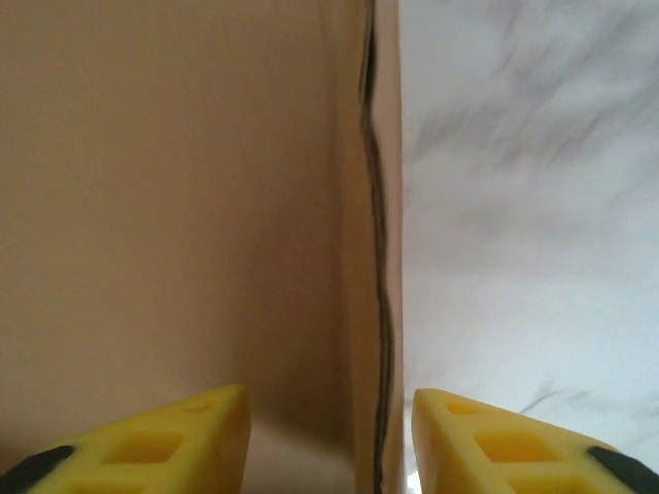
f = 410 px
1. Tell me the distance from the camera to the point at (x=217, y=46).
approx. 13.1 cm
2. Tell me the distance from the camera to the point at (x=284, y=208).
approx. 13.5 cm
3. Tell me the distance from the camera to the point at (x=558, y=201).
approx. 14.1 cm
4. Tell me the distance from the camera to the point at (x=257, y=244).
approx. 13.6 cm
